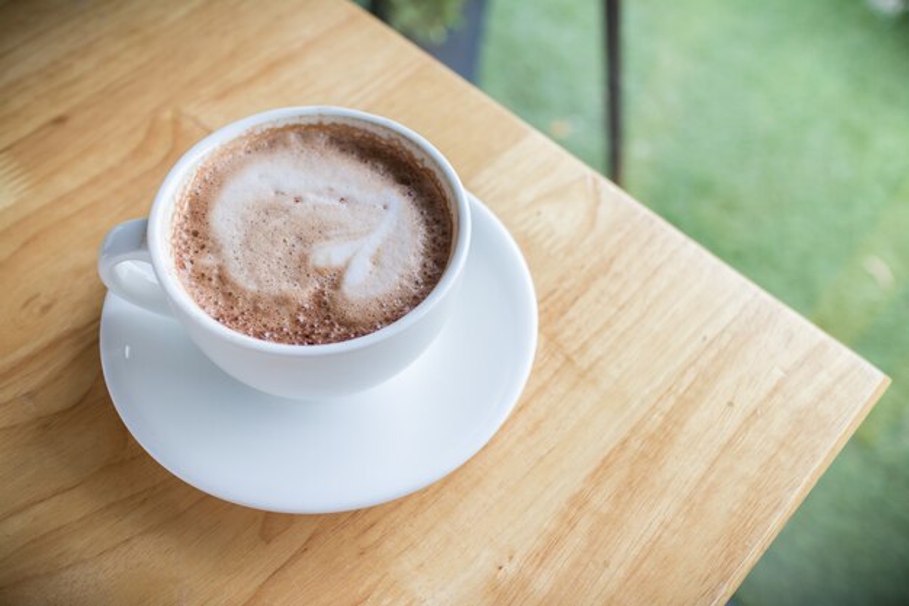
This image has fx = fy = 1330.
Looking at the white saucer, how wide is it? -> Approximately 13 cm
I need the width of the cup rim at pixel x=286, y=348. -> Approximately 10 cm
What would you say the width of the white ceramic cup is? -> Approximately 11 cm
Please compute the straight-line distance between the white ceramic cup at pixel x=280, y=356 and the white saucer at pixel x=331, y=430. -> Approximately 4 cm
